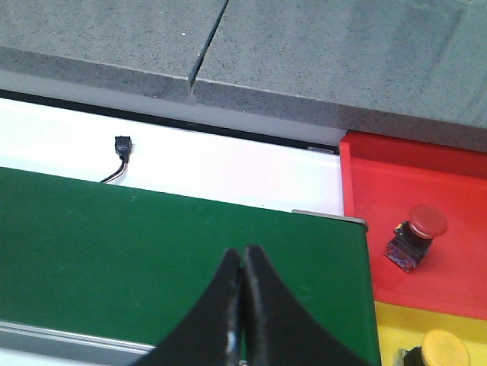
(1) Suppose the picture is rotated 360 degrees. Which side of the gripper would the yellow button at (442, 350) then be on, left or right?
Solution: right
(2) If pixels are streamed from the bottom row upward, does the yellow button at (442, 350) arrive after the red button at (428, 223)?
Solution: no
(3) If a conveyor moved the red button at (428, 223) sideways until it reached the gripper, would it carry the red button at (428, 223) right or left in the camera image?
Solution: left
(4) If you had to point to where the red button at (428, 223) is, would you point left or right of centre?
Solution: right
